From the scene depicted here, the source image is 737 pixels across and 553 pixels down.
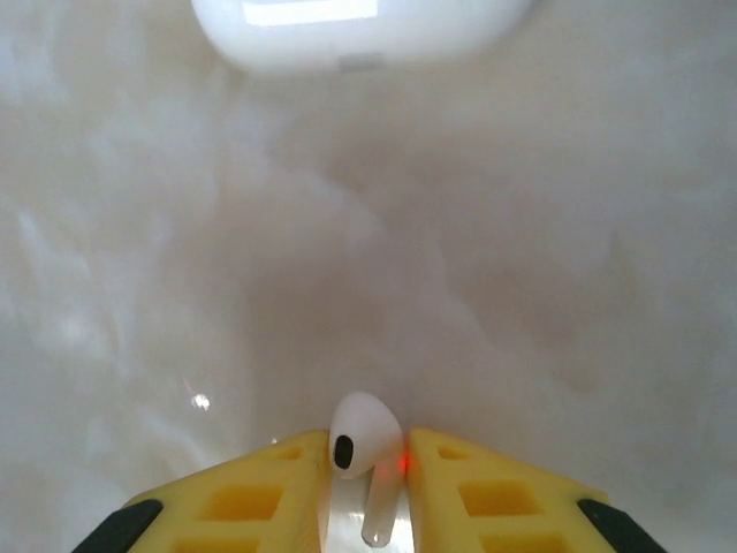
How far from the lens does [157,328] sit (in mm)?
99

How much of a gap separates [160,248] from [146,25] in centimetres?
4.6

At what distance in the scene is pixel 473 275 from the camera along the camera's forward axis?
0.287 feet

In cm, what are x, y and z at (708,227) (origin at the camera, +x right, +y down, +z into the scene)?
(6.1, -1.0, 8.0)

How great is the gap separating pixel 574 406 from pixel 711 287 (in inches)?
1.28

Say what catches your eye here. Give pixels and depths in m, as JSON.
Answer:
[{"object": "pale table", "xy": [553, 230], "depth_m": 0.084}]

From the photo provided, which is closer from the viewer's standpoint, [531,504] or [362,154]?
[531,504]

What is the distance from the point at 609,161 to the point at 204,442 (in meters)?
0.10

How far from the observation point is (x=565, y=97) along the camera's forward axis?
0.08m

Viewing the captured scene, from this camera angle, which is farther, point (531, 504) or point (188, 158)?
point (188, 158)

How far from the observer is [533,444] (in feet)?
0.29

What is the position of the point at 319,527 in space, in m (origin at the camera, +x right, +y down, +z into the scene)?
(-0.008, 0.042, 0.076)

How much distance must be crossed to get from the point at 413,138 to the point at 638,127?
0.04 m

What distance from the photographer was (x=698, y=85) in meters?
0.08

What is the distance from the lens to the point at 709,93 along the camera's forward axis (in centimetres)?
7.8

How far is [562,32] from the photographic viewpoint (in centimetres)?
8.1

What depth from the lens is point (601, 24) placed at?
0.08 m
